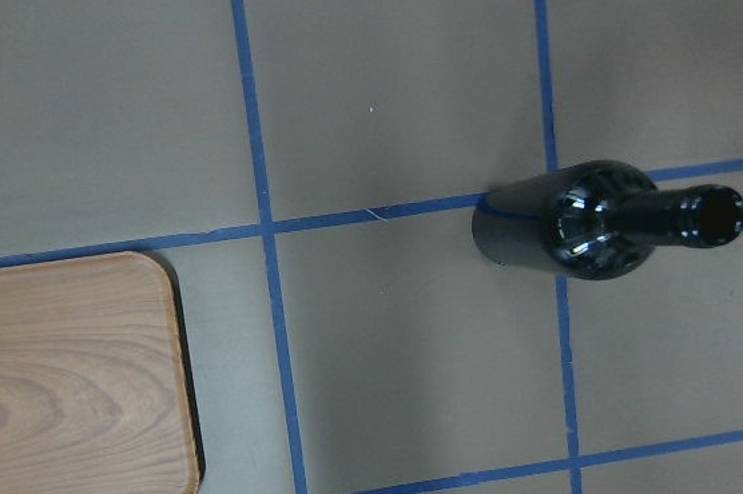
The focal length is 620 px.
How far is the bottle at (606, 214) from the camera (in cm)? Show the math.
True span ≈ 6.7 cm
Edges: (591, 162), (623, 272)
Span in the image = sqrt((623 - 591)^2 + (272 - 162)^2) = 115 px
Depth = focal length * true span / span in the image = 620 * 6.7 / 115 = 36.1 cm
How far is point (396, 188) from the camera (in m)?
0.513
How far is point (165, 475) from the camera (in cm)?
52.3
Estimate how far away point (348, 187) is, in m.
0.510
